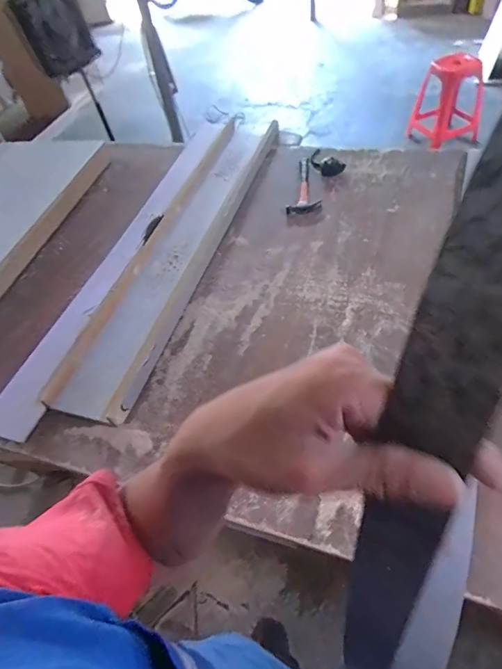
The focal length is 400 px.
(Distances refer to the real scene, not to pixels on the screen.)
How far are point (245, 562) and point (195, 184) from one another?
4.004 feet

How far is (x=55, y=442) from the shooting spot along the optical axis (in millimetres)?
813

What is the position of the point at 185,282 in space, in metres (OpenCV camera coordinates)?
(-0.168, -0.133, 1.032)

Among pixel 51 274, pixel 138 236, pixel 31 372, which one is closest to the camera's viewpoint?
pixel 31 372

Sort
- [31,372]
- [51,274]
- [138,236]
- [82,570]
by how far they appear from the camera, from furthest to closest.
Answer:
[138,236] → [51,274] → [31,372] → [82,570]

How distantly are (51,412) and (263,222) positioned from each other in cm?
73.5

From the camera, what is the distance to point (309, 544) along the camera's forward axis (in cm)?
64.5

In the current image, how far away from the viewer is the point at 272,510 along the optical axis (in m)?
0.686

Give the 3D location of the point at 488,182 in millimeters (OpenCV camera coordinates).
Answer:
(89, -57, 151)

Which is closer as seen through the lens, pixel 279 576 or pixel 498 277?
pixel 498 277

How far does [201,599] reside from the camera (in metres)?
1.286

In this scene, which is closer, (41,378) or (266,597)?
(41,378)

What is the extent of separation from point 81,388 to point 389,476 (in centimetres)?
82.5

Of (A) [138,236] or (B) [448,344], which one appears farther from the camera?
(A) [138,236]

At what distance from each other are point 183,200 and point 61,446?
775mm

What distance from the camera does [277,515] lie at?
683 mm

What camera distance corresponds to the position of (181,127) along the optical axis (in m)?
2.418

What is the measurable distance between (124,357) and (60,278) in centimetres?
34.4

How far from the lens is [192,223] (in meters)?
1.154

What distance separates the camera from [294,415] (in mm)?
181

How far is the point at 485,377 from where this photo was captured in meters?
0.152

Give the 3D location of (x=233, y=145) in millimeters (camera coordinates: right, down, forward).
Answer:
(-60, -640, 1366)

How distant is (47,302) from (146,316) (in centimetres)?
27.6
